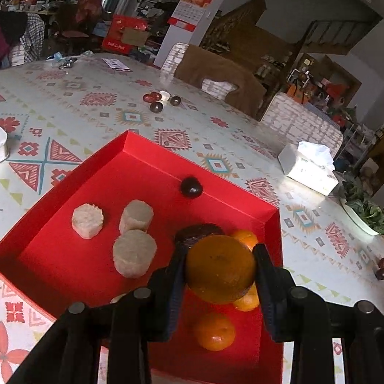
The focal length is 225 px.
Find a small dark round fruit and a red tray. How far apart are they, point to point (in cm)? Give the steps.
Small dark round fruit: at (191, 188), depth ~ 26.6 cm
Red tray: at (135, 164), depth ~ 27.2 cm
Offset in the image plane ~ 8.1 cm
Depth offset = 27.2 - 26.6 = 0.6 cm
Distance = sqrt(offset in the image plane**2 + depth offset**2) = sqrt(8.1**2 + 0.6**2) = 8.1 cm
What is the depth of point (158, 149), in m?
0.274
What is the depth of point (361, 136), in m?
3.327
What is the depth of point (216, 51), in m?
3.137
